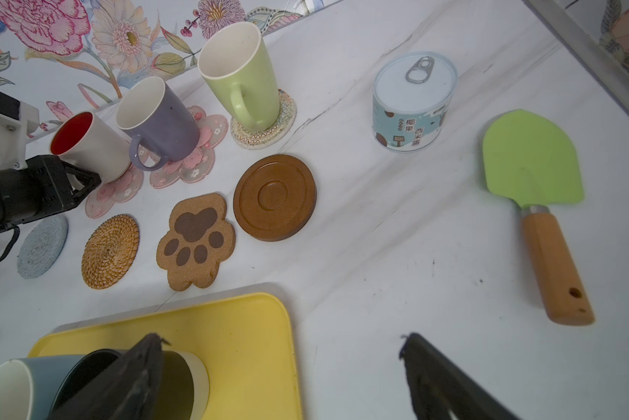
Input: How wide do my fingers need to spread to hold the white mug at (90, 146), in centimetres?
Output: The white mug at (90, 146): about 7.6 cm.
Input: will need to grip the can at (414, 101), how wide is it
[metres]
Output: I'd estimate 0.072 m.
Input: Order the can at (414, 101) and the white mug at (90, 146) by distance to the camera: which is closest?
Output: Looks like the can.
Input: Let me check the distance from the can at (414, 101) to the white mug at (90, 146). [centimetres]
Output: About 43.5 cm, straight-line.
